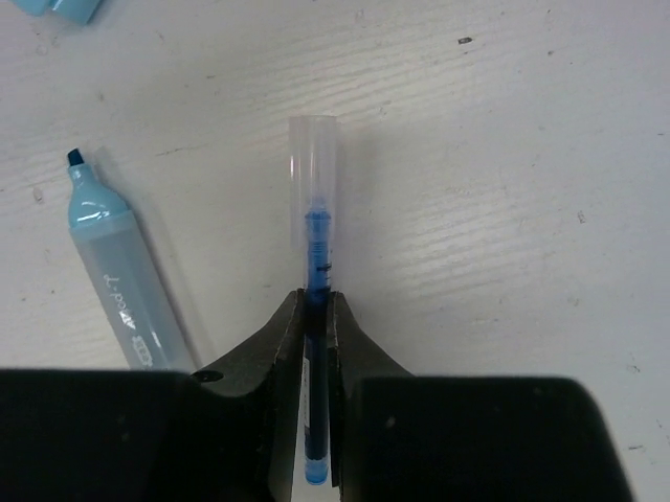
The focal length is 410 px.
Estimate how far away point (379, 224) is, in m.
0.15
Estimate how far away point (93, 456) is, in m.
0.03
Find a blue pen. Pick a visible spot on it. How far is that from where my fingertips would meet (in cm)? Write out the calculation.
Where the fingertips would meet: pixel (317, 302), depth ≈ 14.9 cm
Blue pen: pixel (312, 135), depth ≈ 14.5 cm
Forward = object depth - fingertip depth = 14.5 - 14.9 = -0.4 cm
Right of the fingertips ≈ -0.2 cm
Down from the fingertips ≈ -6.0 cm
Straight-line distance = √(forward² + right² + down²) = √((-0.4)² + (-0.2)² + (-6.0)²) = 6.0 cm
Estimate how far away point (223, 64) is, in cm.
14.1
